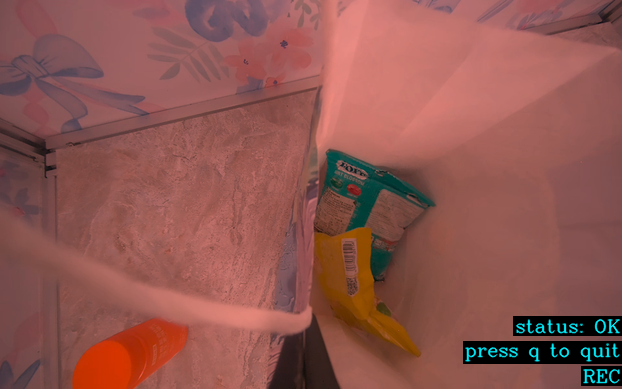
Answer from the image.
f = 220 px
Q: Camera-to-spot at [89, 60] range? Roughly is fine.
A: Around 29 cm.
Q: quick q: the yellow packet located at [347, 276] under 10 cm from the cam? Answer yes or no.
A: No
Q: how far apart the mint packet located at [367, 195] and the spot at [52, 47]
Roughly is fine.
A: roughly 41 cm
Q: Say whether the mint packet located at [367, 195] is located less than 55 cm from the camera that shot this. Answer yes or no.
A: Yes
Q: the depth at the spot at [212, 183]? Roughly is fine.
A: Around 35 cm.
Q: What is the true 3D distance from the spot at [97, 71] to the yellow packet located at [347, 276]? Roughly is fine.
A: roughly 41 cm
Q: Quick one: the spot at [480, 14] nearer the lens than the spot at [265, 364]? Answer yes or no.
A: No
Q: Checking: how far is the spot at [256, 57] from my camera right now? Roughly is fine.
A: It's 35 cm away.
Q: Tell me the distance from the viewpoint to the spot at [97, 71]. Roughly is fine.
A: Around 30 cm.
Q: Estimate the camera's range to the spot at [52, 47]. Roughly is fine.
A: 26 cm from the camera.
